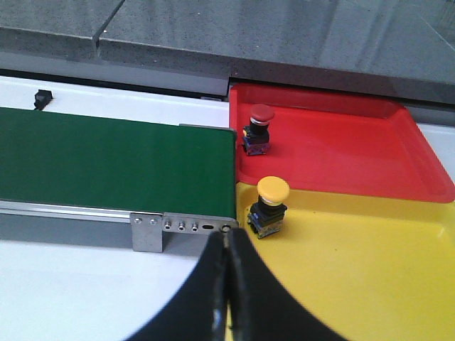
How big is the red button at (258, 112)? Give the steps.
True span: about 3.4 cm
Edges: (250, 112), (274, 112)
Span in the image = 274 - 250 = 24 px
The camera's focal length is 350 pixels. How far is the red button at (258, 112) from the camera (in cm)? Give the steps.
Distance from the camera = focal length * true span / span in the image = 350 * 3.4 / 24 = 49.6 cm
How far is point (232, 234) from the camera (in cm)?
10.9
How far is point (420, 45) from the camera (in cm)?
71.0
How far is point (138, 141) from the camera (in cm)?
44.0
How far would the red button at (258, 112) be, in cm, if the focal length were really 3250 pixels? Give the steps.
Distance from the camera = focal length * true span / span in the image = 3250 * 3.4 / 24 = 460.4 cm
